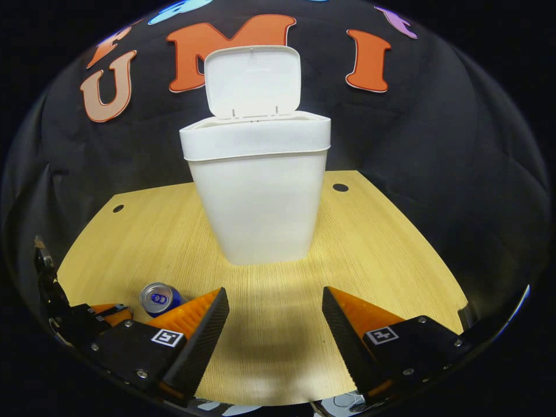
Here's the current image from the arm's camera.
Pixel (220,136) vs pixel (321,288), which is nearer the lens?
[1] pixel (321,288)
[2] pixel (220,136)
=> [2] pixel (220,136)
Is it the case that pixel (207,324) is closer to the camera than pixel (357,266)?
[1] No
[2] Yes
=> [2] Yes
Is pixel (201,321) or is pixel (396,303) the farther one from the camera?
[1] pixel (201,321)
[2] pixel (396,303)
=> [2] pixel (396,303)
